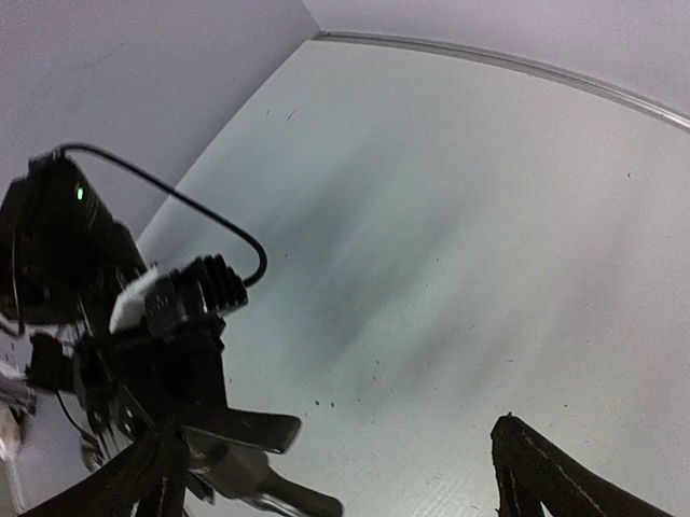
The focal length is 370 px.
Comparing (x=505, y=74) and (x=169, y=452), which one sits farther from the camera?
(x=505, y=74)

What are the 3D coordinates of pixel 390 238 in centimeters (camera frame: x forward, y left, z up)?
(39.2, -5.7, 2.2)

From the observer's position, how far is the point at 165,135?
611 millimetres

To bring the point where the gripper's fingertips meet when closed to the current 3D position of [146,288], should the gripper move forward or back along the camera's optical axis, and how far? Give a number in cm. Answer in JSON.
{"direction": "forward", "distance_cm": 7.0}

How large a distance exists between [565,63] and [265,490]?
1.800ft

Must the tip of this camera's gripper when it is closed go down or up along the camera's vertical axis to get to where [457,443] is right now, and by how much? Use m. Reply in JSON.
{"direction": "down", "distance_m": 0.105}

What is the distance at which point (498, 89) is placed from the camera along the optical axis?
0.410 m

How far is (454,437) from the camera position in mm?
281

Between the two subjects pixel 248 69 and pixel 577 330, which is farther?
pixel 248 69

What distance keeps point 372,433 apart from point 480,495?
114 millimetres

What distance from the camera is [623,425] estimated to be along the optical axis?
21.7cm

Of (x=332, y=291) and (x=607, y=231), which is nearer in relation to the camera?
(x=607, y=231)

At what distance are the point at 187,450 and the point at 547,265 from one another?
12.59 inches

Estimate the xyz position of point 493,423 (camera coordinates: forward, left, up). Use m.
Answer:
(0.271, -0.130, -0.138)

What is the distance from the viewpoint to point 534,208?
0.331 metres

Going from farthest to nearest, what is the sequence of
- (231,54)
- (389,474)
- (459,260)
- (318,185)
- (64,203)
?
(231,54) > (318,185) > (459,260) > (389,474) > (64,203)

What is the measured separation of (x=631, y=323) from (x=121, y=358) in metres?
0.376

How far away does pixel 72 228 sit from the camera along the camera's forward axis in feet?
0.589

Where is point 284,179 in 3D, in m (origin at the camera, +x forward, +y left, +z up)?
(0.512, 0.075, 0.112)

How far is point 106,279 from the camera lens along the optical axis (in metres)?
0.215

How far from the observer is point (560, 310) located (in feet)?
0.928

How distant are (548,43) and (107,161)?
713 mm

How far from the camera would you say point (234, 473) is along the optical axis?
137 millimetres

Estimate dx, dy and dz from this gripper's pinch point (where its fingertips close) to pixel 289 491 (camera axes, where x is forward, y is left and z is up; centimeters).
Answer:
(4.4, 2.3, -4.9)

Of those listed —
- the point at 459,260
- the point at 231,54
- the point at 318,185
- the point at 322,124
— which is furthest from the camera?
the point at 231,54

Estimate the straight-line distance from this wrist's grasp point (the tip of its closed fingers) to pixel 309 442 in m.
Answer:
0.276

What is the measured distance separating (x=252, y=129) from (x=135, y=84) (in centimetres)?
22.9
